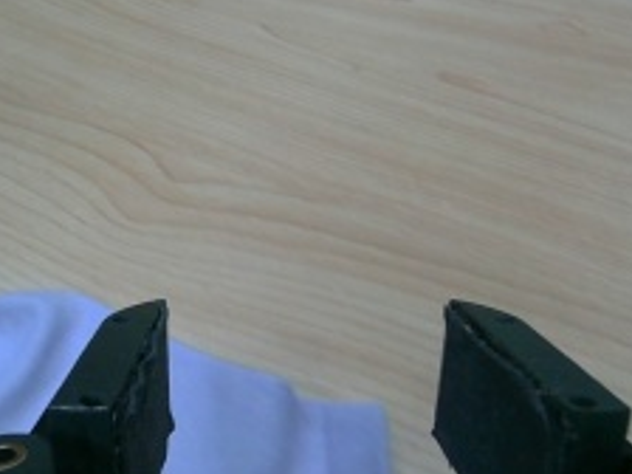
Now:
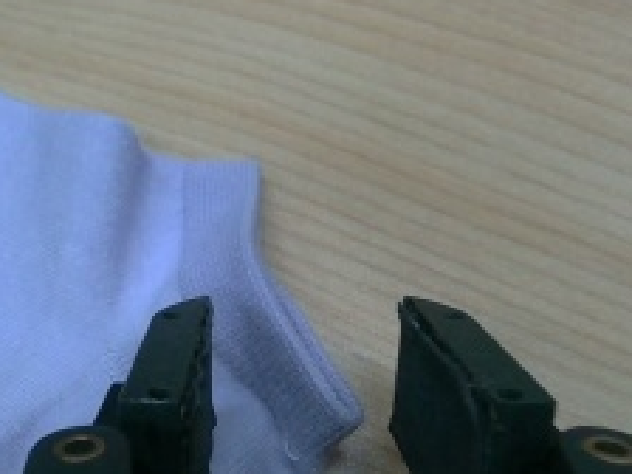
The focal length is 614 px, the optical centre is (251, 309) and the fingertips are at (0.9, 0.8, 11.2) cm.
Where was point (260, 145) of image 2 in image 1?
[380, 387]
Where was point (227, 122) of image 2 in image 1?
[350, 366]
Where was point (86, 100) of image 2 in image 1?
[238, 345]
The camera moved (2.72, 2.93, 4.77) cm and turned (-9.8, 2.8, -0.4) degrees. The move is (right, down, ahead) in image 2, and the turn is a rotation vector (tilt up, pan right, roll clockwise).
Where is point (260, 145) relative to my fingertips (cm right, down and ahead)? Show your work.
In image 1: (380, 387)
Lens distortion: small
Without the rotation = (380, 387) rotated by (9.8, -2.8, 0.4) degrees = (348, 282)
Parallax in y = 282 - 145 = 137 px
Pixels from centre = 282 - 309 = -27 px
Depth = (focal length * move down - pixels from centre * move ahead) / parallax = (614 * 2.93 - (-27) * 4.77) / 137 = (1799.02 - (-128.79)) / 137 = 1927.81 / 137 = 14.1 cm
Right of the camera = (x - centre x) * depth / focal length = (260 - 251) * 14.1 / 614 = 0.2 cm
Down from the camera = (y - centre y) * depth / focal length = (145 - 309) * 14.1 / 614 = -3.8 cm
From the fingertips = (right, down, depth) - fingertips = (0.2, -3.8, 14.1) - (0.9, 0.8, 11.2) = (-0.7, -4.6, 2.9) cm
Between the fingers? no
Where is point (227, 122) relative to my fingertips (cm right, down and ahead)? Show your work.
In image 1: (350, 366)
Lens distortion: small
Without the rotation = (350, 366) rotated by (9.8, -2.8, 0.4) degrees = (319, 261)
Parallax in y = 261 - 122 = 139 px
Pixels from centre = 261 - 309 = -48 px
Depth = (focal length * move down - pixels from centre * move ahead) / parallax = (614 * 2.93 - (-48) * 4.77) / 139 = (1799.02 - (-228.96)) / 139 = 2027.98 / 139 = 14.6 cm
Right of the camera = (x - centre x) * depth / focal length = (227 - 251) * 14.6 / 614 = -0.6 cm
Down from the camera = (y - centre y) * depth / focal length = (122 - 309) * 14.6 / 614 = -4.4 cm
From the fingertips = (right, down, depth) - fingertips = (-0.6, -4.4, 14.6) - (0.9, 0.8, 11.2) = (-1.5, -5.2, 3.4) cm
Between the fingers? no
